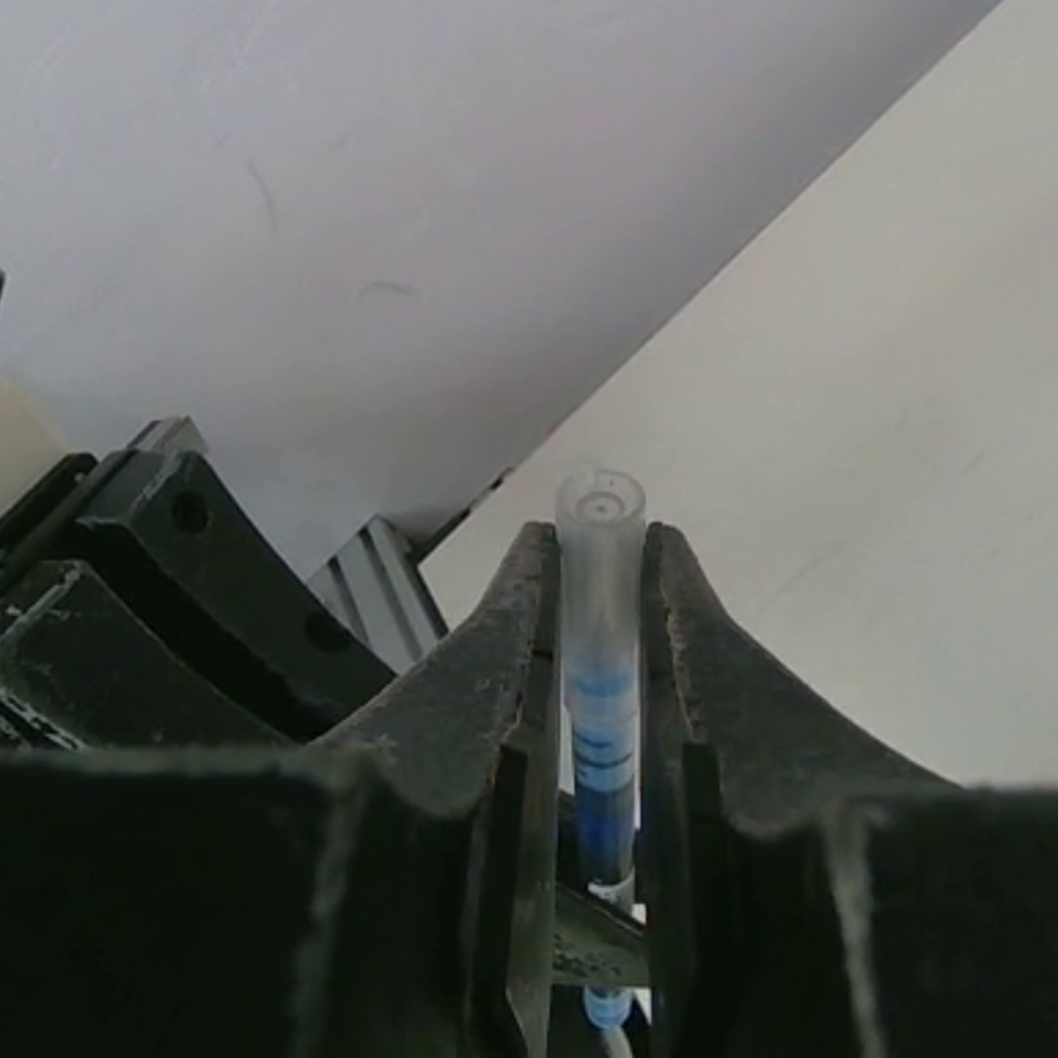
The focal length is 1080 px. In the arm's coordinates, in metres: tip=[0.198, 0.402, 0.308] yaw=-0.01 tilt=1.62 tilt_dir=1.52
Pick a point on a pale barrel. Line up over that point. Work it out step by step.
Pale barrel: at (600, 586)
Going straight down, the gripper lands at: (605, 541)
Gap right in the image: about 0.001 m
Gap up in the image: about -0.008 m
Image right, in the arm's axes = (cos(yaw), sin(yaw)) = (cos(-0.01), sin(-0.01)) = (1.000, -0.010)
Image up, in the arm's axes = (-sin(yaw), cos(yaw)) = (0.010, 1.000)
Move = gap right * image right + gap up * image up = 0.001 * (1.000, -0.010) + (-0.008) * (0.010, 1.000) = (0.001, -0.008) m
Goal = tip + move = (0.198, 0.402) + (0.001, -0.008) = (0.199, 0.394) m
Distance to move = sqrt(0.001^2 + (-0.008)^2) = 0.008 m
Lined up before moving (within 0.02 m)? 0.008 < 0.02, so yes
